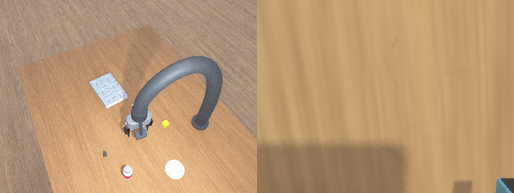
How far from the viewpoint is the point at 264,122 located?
11.1 cm

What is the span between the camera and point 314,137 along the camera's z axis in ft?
0.371

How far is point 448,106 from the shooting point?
0.113 metres

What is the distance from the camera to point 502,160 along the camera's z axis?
11.9cm

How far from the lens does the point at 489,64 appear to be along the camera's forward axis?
4.32 inches
